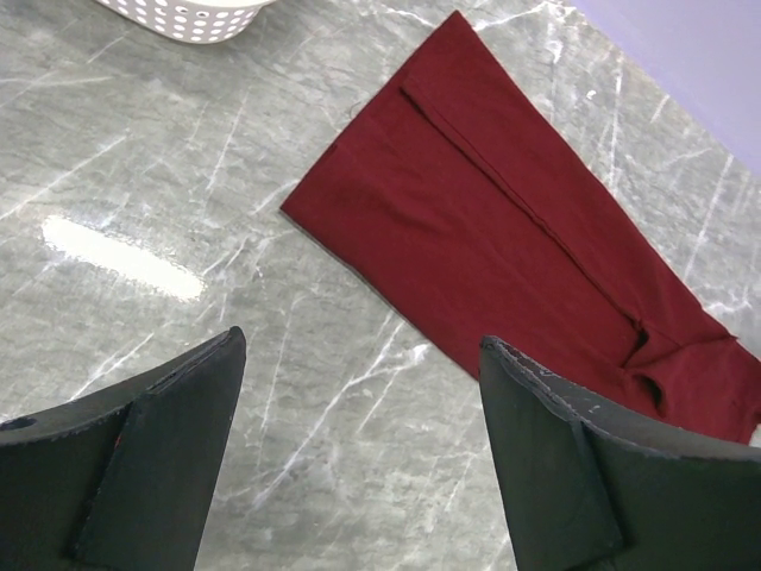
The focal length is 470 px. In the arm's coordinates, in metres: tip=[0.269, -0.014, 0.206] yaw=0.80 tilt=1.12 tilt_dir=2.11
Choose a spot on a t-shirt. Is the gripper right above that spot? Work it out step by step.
T-shirt: pixel (511, 227)
Going straight down, the gripper lands at: (239, 355)
Error right in the picture: about 0.242 m
Error up in the picture: about 0.125 m
Picture right, in the arm's axes = (cos(yaw), sin(yaw)) = (cos(0.80), sin(0.80)) = (0.697, 0.717)
Picture up, in the arm's axes = (-sin(yaw), cos(yaw)) = (-0.717, 0.697)
Move = error right * picture right + error up * picture up = 0.242 * (0.697, 0.717) + 0.125 * (-0.717, 0.697) = (0.079, 0.261) m
Target = tip + move = (0.269, -0.014) + (0.079, 0.261) = (0.348, 0.247) m
Distance to move = sqrt(0.079^2 + 0.261^2) = 0.273 m
Lined up (within 0.02 m)? 0.273 >= 0.02, so no
